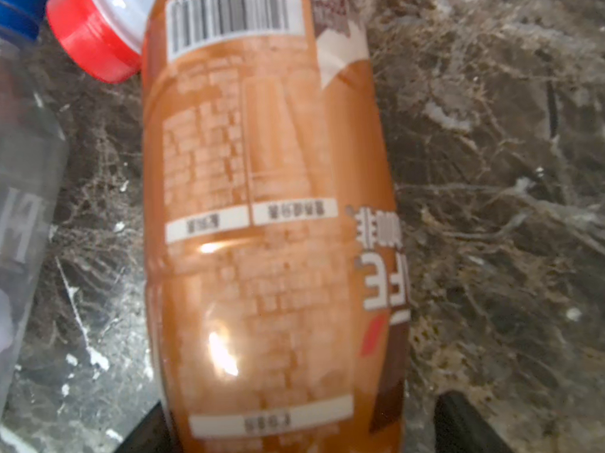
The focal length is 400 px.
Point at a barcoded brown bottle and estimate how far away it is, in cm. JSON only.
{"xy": [278, 278], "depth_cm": 6.6}
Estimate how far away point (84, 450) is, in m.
0.143
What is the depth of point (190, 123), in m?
0.073
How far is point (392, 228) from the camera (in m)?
0.079
